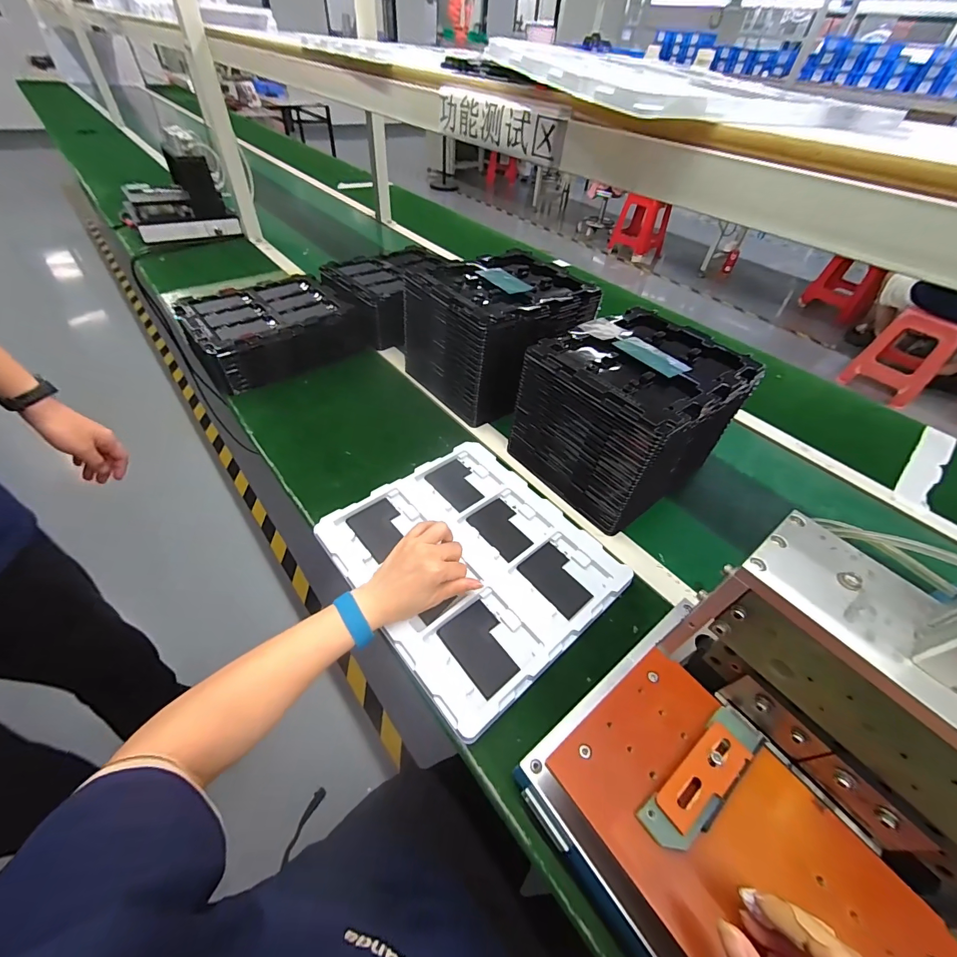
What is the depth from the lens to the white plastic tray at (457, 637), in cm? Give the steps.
Edge pixels: (324, 516), (512, 704)
Physical size across the view ≈ 34.2 cm
Apparent size = √((512 − 324)² + (704 − 516)²) = 266 px
Focal length ≈ 400 px
Depth = focal length × physical size / apparent size = 400 × 34.2 / 266 = 51.4 cm
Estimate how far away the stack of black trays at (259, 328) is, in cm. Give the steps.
Edge pixels: (197, 359), (360, 308)
Physical size across the view ≈ 34.1 cm
Apparent size = √((360 − 197)² + (359 − 308)²) = 171 px
Depth = focal length × physical size / apparent size = 400 × 34.1 / 171 = 79.8 cm
